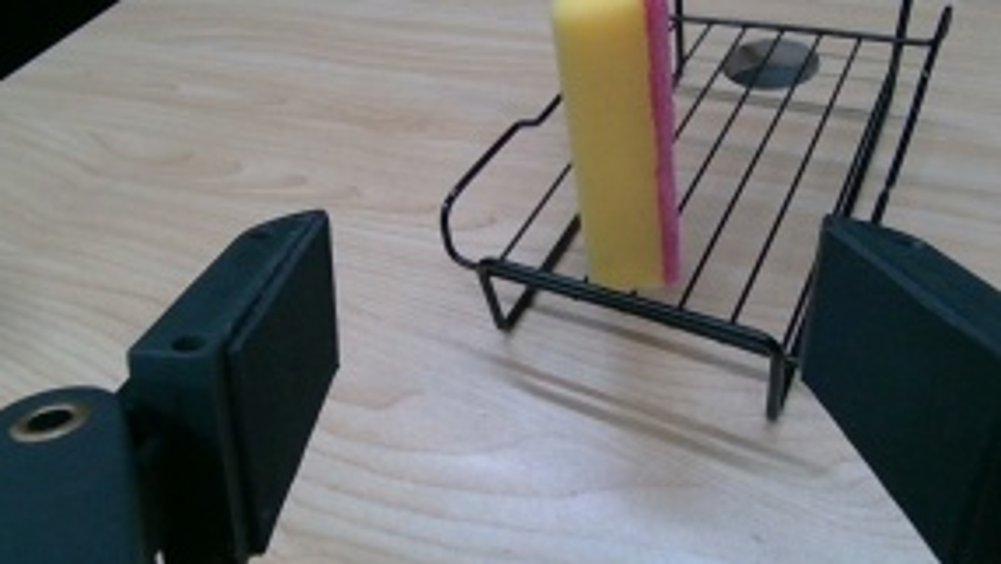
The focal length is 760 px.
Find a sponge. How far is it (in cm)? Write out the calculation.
Position in the image: (610, 12)
Edge pixels: (565, 95), (669, 88)
Apparent size = √((669 − 565)² + (95 − 88)²) = 104 px
Physical size ≈ 2.8 cm
Distance = focal length × physical size / apparent size = 760 × 2.8 / 104 = 20.5 cm
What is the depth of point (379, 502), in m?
0.264
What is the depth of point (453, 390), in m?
0.292
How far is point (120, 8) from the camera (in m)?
0.644
